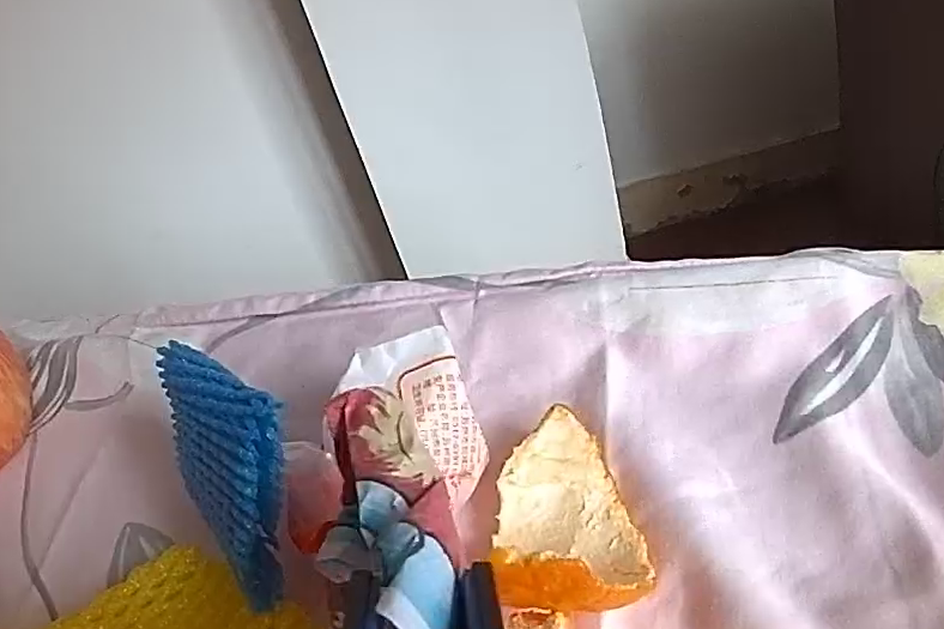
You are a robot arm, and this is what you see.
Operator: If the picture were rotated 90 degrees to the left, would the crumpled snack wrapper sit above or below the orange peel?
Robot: below
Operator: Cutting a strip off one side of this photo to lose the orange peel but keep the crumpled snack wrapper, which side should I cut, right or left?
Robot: right
